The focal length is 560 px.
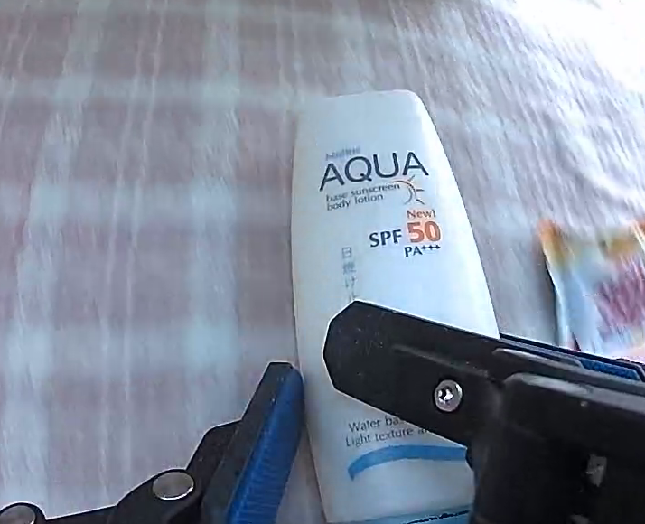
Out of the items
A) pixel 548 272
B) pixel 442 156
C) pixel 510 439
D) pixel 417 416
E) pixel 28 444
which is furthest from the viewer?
pixel 548 272

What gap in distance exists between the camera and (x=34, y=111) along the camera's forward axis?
0.497ft

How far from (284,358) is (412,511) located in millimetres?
57

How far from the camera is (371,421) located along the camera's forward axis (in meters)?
0.11

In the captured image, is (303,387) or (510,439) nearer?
(510,439)

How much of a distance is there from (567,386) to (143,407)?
0.338ft

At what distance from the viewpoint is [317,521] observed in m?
0.13

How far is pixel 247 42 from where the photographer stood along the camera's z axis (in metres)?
0.18

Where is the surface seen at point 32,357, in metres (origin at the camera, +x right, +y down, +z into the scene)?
(-0.073, 0.024, 0.126)

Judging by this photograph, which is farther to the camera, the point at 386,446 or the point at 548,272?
the point at 548,272

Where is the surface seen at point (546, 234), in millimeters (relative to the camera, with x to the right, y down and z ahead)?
(77, -9, 181)

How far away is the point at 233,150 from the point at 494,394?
0.12 meters

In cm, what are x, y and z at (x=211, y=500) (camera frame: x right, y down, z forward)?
(-1.8, 3.6, 7.8)

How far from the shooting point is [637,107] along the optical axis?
23.7 cm

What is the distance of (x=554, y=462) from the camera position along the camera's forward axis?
0.06 m

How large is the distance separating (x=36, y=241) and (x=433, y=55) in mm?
159

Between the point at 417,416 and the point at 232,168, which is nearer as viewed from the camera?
the point at 417,416

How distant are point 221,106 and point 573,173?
5.32 inches

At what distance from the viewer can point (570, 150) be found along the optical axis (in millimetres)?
207

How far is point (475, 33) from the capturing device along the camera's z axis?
0.725ft

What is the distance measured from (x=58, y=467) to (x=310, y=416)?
0.06 metres

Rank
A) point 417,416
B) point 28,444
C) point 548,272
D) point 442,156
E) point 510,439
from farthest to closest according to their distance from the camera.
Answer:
point 548,272 > point 442,156 > point 28,444 > point 417,416 > point 510,439

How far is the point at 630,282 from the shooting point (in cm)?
18.2
